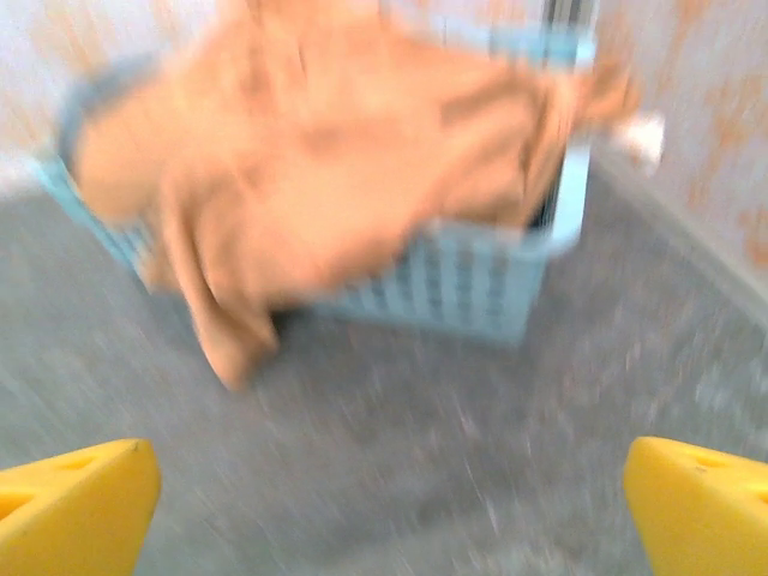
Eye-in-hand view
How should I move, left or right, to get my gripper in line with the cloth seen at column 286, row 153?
Left.
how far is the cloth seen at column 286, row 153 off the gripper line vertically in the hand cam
Up by 3.5 cm.
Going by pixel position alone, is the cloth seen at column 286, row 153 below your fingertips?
No.
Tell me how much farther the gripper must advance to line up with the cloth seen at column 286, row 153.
13.8 cm.
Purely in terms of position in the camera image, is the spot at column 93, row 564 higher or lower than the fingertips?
Lower.
